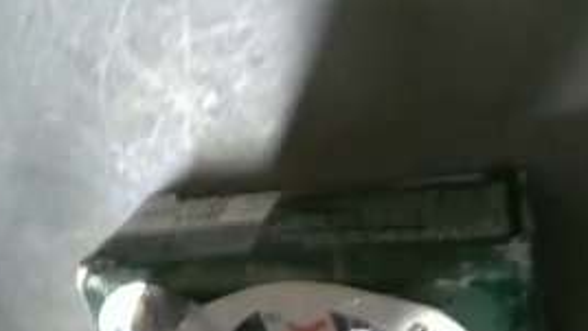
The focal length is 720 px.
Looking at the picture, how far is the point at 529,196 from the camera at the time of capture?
0.346 feet

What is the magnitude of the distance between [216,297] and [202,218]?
1.7 centimetres

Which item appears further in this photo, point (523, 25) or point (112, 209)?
point (112, 209)

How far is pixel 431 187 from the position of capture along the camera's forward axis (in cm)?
10.6

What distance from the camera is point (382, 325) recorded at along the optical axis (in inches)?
3.64

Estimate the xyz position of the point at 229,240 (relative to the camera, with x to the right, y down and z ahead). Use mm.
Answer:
(-9, 10, 102)

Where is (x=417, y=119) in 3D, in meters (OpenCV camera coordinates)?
(0.019, -0.007, 0.106)

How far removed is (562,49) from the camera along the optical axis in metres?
0.096

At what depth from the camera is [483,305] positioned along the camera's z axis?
8.8cm

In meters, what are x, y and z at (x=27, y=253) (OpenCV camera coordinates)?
(-0.046, 0.016, 0.134)

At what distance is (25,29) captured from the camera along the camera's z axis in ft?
0.380

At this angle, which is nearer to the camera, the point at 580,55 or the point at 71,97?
the point at 580,55

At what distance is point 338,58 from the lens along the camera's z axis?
0.105 m

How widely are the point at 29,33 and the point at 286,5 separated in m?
0.040

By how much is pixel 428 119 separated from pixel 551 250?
2.9 cm

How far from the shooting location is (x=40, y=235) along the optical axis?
132 millimetres

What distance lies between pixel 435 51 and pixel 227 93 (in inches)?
1.27

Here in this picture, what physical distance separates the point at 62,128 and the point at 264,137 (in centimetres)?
3.3

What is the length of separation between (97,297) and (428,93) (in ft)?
0.178

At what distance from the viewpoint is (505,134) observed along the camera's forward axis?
0.103 metres
